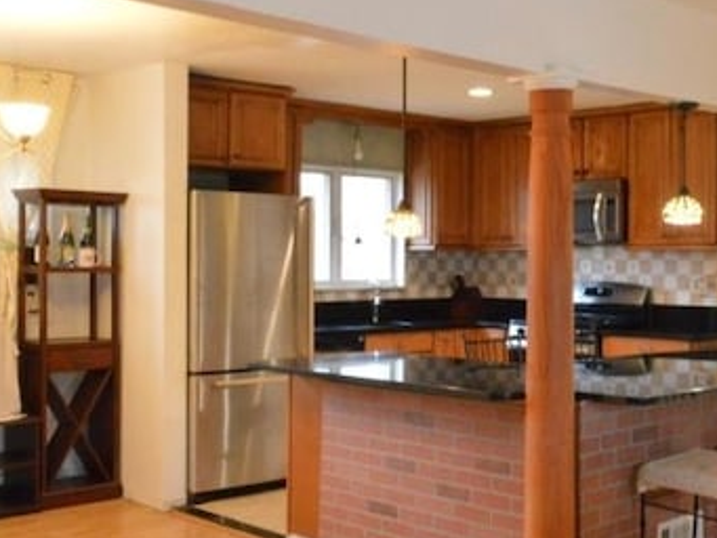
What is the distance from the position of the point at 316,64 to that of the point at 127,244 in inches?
59.9

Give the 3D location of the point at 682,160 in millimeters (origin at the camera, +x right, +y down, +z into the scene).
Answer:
(2097, -702, 6450)

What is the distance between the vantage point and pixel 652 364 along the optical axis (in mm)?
4563

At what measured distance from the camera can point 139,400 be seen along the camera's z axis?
19.1 feet

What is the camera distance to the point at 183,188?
18.7 feet

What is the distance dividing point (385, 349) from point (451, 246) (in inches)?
47.4

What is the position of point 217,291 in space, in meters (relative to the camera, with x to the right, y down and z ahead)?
(-0.78, 0.12, 5.76)

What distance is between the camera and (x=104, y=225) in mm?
5984

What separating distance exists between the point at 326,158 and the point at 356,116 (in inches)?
16.7

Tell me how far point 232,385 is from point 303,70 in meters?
1.81

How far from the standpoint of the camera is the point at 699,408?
421 cm

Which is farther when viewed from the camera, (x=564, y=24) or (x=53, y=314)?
(x=53, y=314)

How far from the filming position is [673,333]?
6.53 meters

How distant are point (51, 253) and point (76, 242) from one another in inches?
6.2

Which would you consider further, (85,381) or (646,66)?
(85,381)

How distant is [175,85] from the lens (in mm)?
5603

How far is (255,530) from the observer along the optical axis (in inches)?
202

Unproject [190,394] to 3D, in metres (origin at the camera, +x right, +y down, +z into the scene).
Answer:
(-0.92, 0.69, 5.69)

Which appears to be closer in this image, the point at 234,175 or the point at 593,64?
the point at 593,64

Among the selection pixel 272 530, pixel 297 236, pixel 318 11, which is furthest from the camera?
pixel 297 236

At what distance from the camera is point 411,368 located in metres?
4.41

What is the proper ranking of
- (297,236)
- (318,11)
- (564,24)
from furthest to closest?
(297,236), (564,24), (318,11)

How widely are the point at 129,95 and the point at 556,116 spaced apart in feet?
9.70
